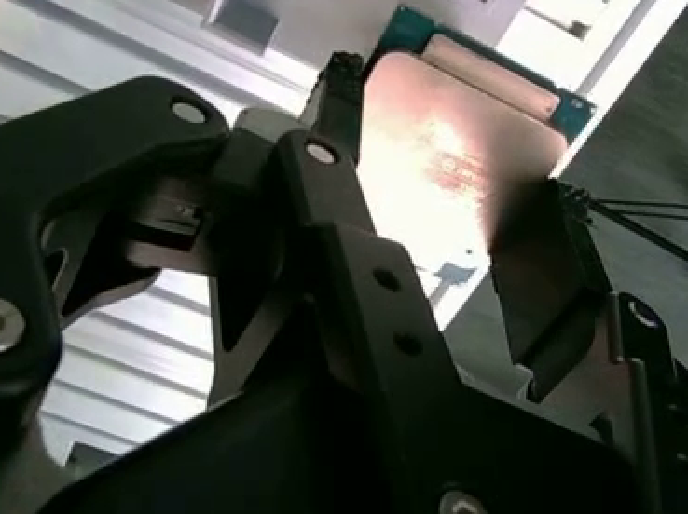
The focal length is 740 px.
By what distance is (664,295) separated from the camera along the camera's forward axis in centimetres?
154.7

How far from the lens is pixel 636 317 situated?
112mm

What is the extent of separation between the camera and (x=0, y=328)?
0.066 meters

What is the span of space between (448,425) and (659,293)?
63.67 inches

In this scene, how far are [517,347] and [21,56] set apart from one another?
36.6cm

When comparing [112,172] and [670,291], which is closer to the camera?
[112,172]

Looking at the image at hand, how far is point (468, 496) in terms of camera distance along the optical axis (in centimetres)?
6.6

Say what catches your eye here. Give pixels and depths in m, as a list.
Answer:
- cpu (461,148): 0.144 m

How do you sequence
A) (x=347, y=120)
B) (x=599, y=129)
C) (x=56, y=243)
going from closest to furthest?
1. (x=56, y=243)
2. (x=347, y=120)
3. (x=599, y=129)

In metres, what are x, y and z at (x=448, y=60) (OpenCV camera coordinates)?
(0.019, -0.037, 0.135)

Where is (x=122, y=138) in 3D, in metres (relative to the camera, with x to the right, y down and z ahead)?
(-0.028, -0.015, 0.094)

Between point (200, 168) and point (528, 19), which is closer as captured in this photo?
point (200, 168)

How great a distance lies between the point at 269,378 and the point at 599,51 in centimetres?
35.7

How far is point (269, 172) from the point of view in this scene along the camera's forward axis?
0.353 ft

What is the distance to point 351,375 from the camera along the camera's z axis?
75 mm

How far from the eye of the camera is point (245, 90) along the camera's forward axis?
41.1 centimetres

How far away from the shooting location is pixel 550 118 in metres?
0.140
